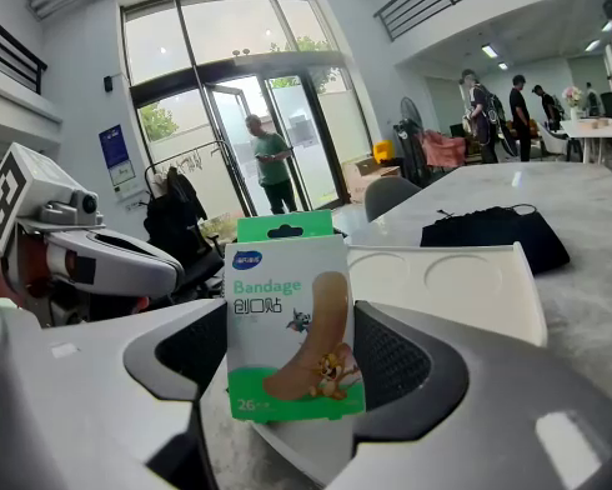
Need depth of the container at (461, 271) from the camera. Round it.
Answer:
I'd say 0.2 meters.
Need depth of the package at (294, 318) from the camera. Round it.
Answer:
I'd say 0.1 meters.
Need depth of point (299, 195) from the camera. Round it.
Answer:
I'd say 2.7 meters.
Need depth of point (370, 155) from the camera. Round it.
Answer:
I'd say 2.9 meters.
Need depth of point (249, 90) from the camera. Round it.
Answer:
I'd say 2.0 meters.
Need depth of point (254, 206) from the camera. Round it.
Answer:
I'd say 2.4 meters.
which one is more distant point (196, 371) or point (230, 285)
Answer:
Point (230, 285) is more distant.
Compute the depth of point (301, 174) in camera coordinates. Round it.
Answer:
Close to 2.6 meters.
